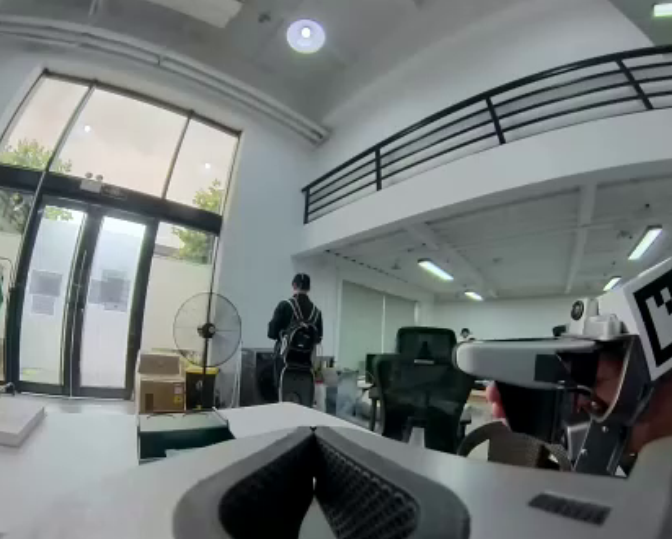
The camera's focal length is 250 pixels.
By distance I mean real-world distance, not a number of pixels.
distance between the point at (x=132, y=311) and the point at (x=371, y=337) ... 4.8 meters
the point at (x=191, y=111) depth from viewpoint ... 3.5 meters
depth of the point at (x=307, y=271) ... 4.4 meters
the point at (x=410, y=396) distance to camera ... 1.2 meters
